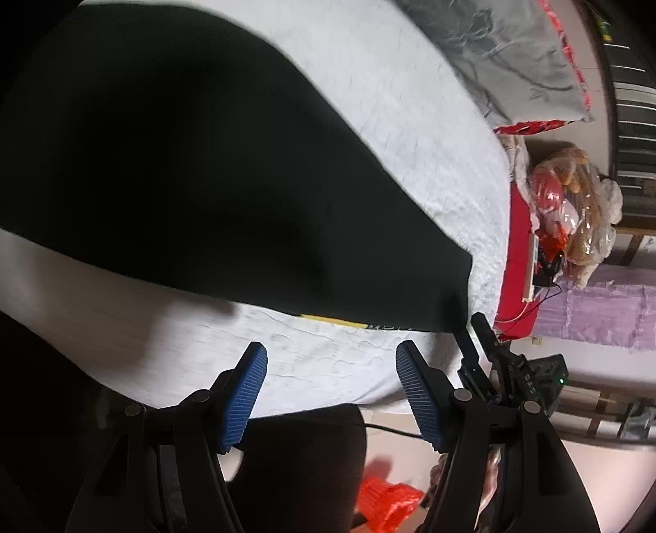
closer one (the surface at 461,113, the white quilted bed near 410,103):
The white quilted bed near 410,103.
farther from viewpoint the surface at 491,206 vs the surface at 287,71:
The surface at 491,206.
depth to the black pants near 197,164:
100 mm.
